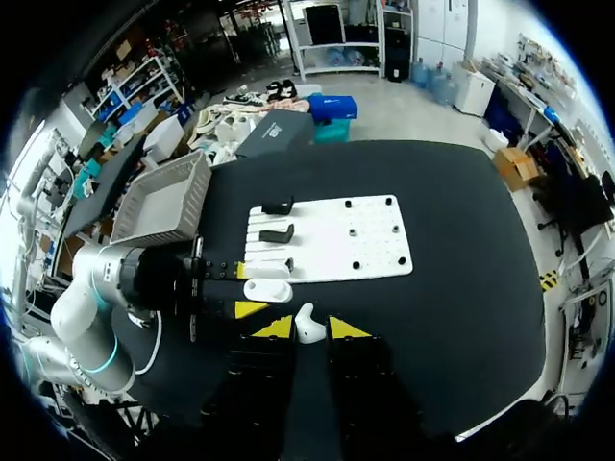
Let me know the depth of the surface at column 363, row 219. Use cm. Format: JSON -> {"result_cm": 36.3}
What's the distance from my viewpoint to the surface at column 451, row 179? Use cm. Format: JSON -> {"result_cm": 38.4}
What's the distance from my viewpoint to the surface at column 390, row 279? Use cm. Format: JSON -> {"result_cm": 32.2}
